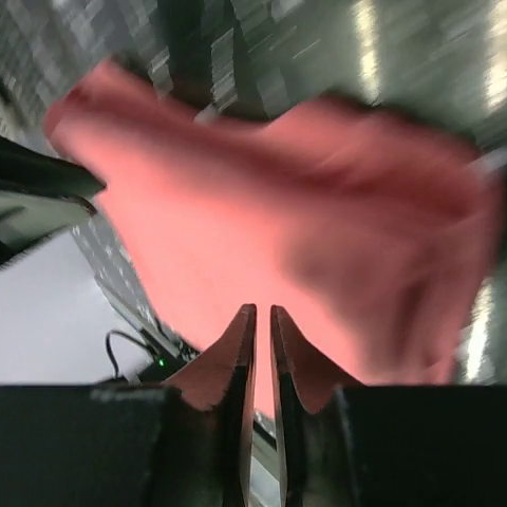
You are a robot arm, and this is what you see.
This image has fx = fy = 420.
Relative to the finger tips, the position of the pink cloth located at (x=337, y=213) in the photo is higher.
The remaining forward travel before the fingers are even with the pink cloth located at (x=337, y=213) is 1.5 cm.
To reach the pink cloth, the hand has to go right.
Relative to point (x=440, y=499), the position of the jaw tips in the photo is higher.
